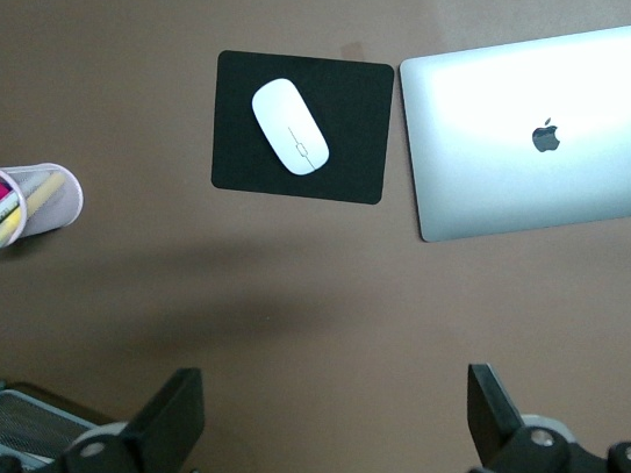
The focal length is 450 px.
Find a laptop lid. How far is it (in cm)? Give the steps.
Position in the image: (550, 131)
Endpoints: (536, 41), (561, 223)
Size in the image = sqrt((561 - 536)^2 + (223 - 41)^2) = 184 px
Real size ≈ 20.8 cm
Depth = focal length * real size / size in the image = 450 * 20.8 / 184 = 50.9 cm
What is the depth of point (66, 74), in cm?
53.6
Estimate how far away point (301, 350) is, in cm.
56.8
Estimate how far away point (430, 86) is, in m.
0.507
